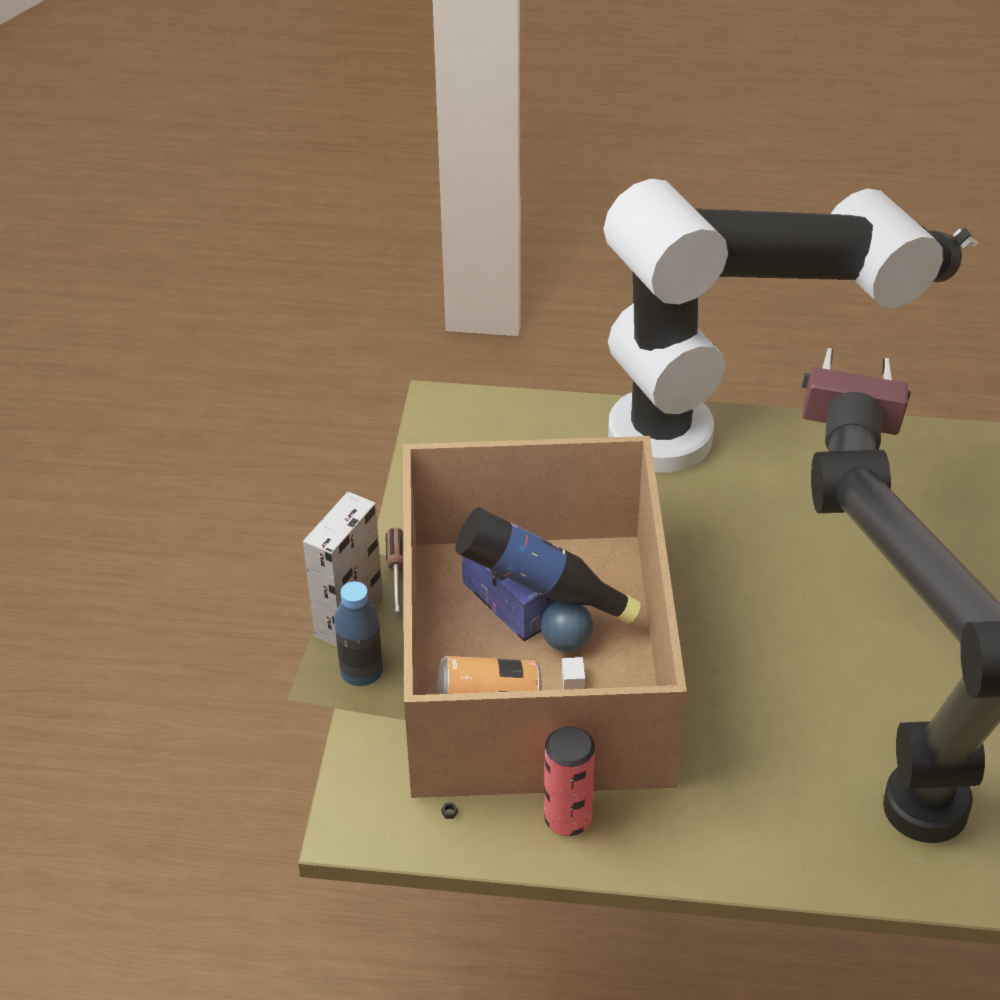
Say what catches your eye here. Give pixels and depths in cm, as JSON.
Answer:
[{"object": "screwdriver", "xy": [395, 558], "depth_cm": 230.9}, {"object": "block", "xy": [573, 673], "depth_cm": 217.1}]

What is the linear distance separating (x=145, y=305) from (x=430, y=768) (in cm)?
208.8

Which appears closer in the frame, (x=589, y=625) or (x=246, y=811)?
(x=589, y=625)

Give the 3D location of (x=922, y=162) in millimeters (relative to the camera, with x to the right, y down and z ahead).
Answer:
(966, -772, 4231)

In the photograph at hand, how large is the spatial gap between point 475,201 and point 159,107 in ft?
3.94

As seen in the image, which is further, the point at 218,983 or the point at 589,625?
the point at 218,983

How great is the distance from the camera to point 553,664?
2210mm

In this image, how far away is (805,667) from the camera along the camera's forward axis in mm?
2206

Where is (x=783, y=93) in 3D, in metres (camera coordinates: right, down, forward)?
(0.681, -0.976, 4.440)

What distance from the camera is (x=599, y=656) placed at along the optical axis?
7.276 feet

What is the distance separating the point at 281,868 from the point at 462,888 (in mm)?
939

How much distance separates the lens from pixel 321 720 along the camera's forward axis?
121.97 inches

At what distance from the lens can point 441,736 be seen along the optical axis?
2.00m

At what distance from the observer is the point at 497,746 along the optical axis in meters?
2.02

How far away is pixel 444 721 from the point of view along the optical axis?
1.98 meters

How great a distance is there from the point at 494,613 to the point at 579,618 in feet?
0.43

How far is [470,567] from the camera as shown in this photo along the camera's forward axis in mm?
2265
